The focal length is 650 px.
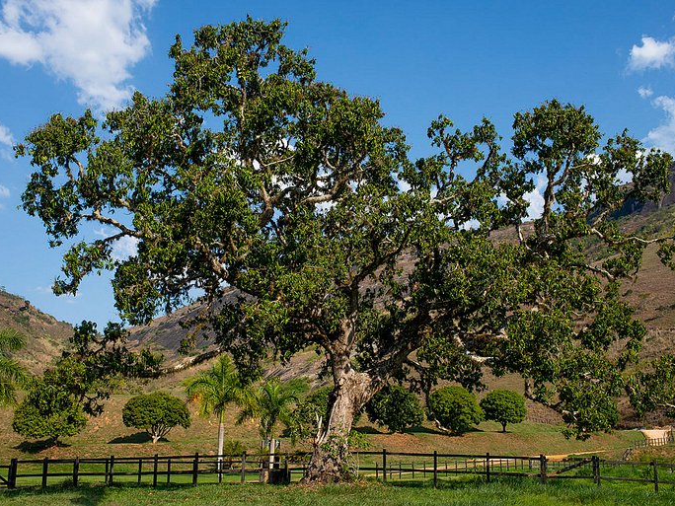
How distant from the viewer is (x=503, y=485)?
970 inches

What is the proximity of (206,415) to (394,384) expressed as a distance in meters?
28.1

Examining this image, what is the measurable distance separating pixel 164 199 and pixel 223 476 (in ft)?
60.0

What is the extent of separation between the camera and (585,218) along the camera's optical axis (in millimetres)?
26064

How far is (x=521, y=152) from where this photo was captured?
2760 centimetres

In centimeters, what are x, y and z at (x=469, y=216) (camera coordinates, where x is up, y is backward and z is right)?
(157, -2771, 567)

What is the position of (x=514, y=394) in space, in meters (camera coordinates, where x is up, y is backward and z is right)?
(-14.76, -67.36, 18.53)

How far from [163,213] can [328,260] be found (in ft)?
21.0

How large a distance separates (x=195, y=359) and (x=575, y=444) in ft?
170

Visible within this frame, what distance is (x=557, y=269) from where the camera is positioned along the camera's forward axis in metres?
24.9

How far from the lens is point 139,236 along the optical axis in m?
24.9

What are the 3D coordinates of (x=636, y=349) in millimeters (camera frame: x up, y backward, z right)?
(-3777, -25115, 11660)

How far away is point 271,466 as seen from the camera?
3678 centimetres

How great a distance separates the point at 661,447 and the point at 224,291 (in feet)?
114

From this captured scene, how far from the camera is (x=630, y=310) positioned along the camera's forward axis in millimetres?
26129

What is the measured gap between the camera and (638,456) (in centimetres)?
4101

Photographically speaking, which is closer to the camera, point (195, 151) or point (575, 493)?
point (575, 493)

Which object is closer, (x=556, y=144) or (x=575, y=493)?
(x=575, y=493)

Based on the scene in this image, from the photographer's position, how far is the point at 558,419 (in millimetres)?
78921

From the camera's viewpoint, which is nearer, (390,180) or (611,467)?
(390,180)

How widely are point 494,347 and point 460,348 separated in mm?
1450

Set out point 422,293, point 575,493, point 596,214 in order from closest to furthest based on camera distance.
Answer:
point 575,493 < point 422,293 < point 596,214

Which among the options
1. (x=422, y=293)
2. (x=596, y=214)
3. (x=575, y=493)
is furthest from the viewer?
(x=596, y=214)
